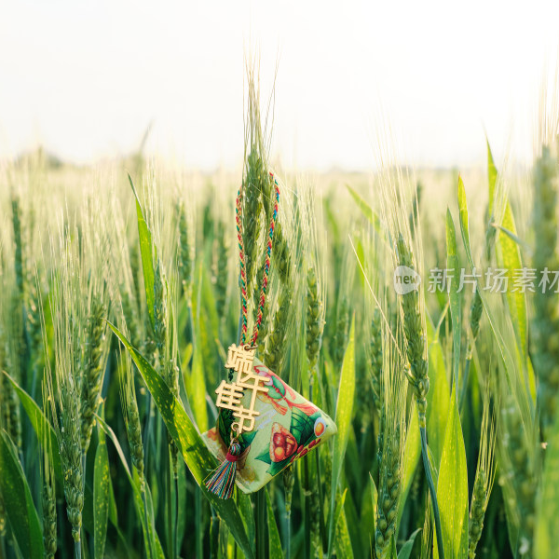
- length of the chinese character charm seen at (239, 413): 8.1 centimetres
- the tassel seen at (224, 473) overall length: 3.0 centimetres
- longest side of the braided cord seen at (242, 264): 9.2 centimetres
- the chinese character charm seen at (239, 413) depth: 32.8 centimetres
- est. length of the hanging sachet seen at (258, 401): 16.7 centimetres
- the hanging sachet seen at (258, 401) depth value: 32.9 centimetres
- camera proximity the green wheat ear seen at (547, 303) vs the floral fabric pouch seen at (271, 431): The green wheat ear
